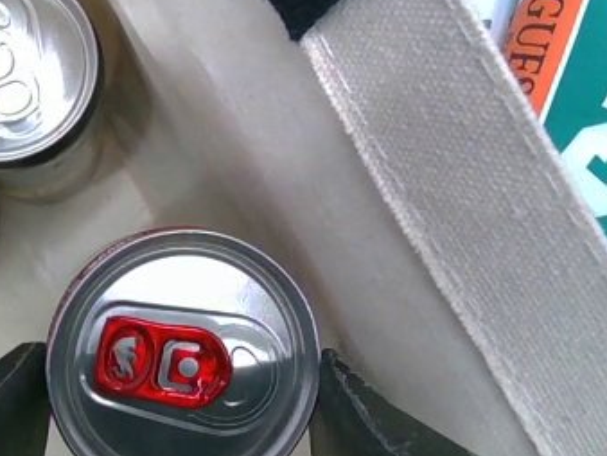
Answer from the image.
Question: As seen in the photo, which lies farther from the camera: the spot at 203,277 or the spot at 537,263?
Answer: the spot at 203,277

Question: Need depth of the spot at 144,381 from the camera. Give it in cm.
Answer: 12.4 centimeters

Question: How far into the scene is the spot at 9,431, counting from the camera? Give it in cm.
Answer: 10.8 centimeters

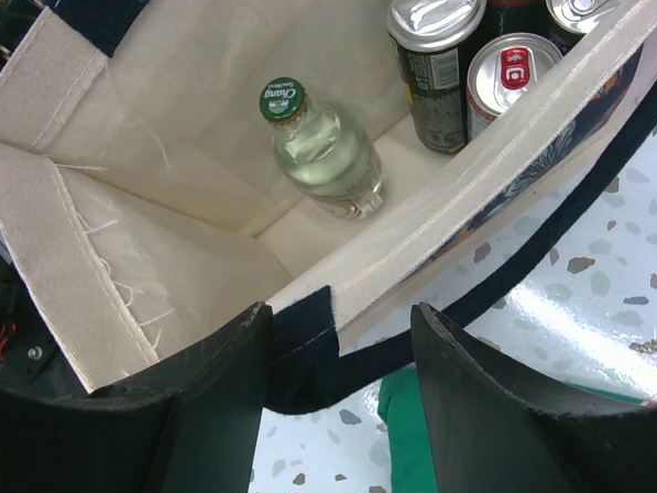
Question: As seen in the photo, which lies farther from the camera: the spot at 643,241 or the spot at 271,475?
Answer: the spot at 271,475

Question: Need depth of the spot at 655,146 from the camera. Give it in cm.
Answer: 32.5 centimeters

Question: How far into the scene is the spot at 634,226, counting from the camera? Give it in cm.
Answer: 31.9 centimeters

